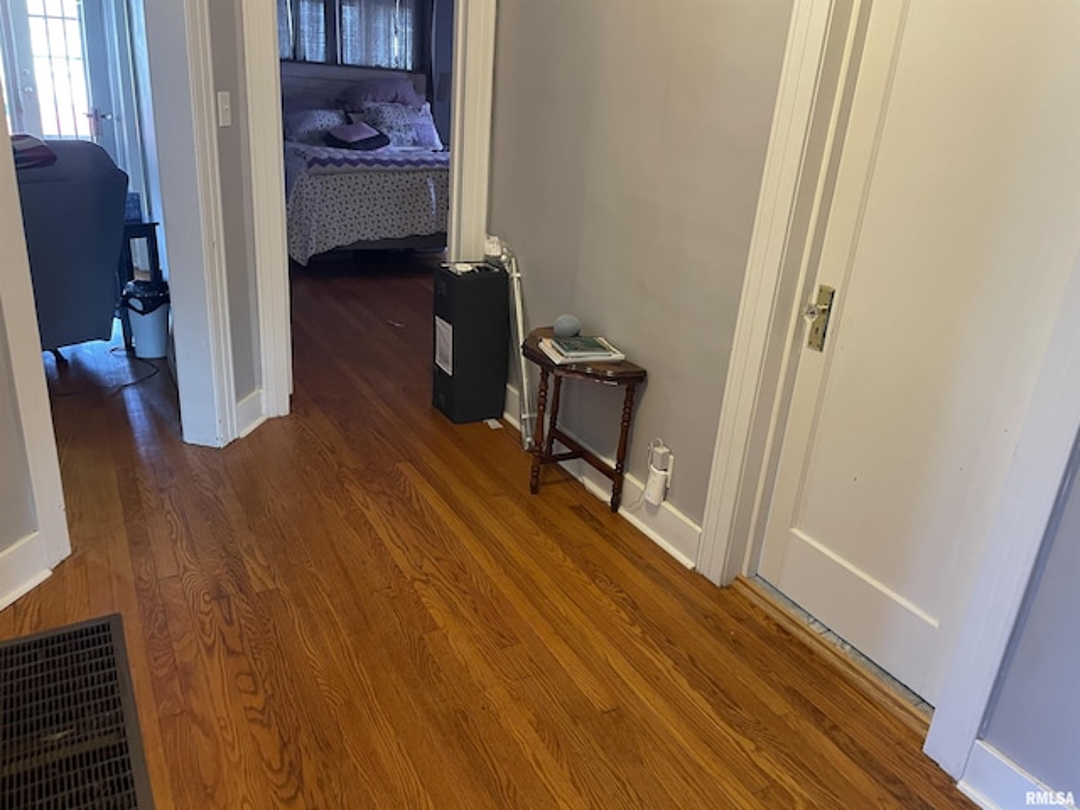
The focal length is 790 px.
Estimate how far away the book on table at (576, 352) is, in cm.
255.5
